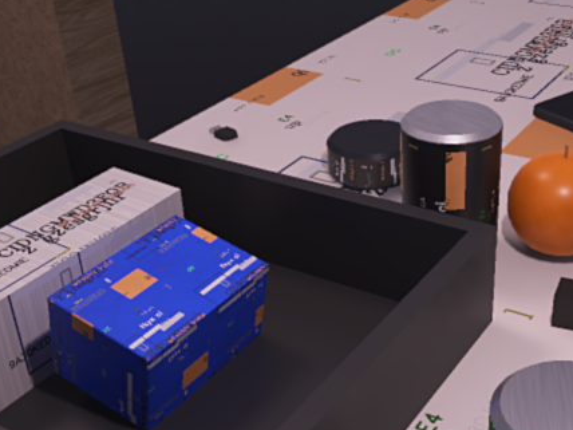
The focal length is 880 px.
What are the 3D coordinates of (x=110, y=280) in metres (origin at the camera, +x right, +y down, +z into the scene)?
(-0.105, 0.039, 0.535)

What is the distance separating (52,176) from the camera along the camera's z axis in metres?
0.76

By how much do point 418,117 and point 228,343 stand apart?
0.21 metres

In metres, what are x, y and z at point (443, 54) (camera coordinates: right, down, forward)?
(0.194, -0.198, 1.082)

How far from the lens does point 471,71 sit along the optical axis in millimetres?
1022

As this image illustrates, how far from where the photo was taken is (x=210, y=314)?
52.5 centimetres

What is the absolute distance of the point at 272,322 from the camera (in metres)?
0.61

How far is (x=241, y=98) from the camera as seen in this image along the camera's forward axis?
39.25 inches

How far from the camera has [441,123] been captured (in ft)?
2.04

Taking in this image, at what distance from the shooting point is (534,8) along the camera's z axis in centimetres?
122.4

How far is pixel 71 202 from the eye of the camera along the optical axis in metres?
0.63

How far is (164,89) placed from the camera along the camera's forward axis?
2.90 m

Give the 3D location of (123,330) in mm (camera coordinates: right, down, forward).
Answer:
(-91, 65, 503)
